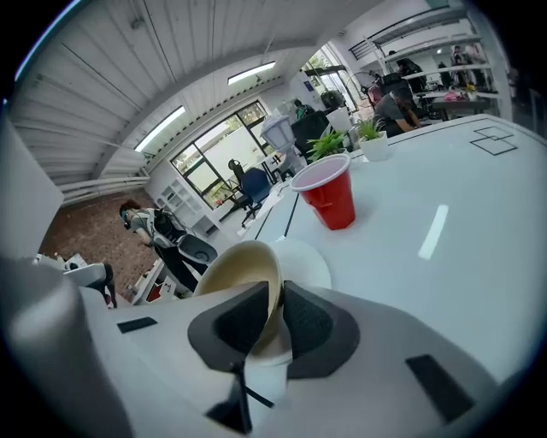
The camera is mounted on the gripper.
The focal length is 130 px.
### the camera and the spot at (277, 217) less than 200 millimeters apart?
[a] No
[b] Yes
[a]

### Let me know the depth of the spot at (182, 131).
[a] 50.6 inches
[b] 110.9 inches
[b]

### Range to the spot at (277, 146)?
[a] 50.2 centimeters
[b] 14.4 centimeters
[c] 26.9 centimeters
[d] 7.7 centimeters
[c]

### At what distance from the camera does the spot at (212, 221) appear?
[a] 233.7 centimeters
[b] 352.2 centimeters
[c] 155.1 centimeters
[b]

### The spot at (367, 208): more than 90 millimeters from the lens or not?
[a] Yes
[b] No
[a]

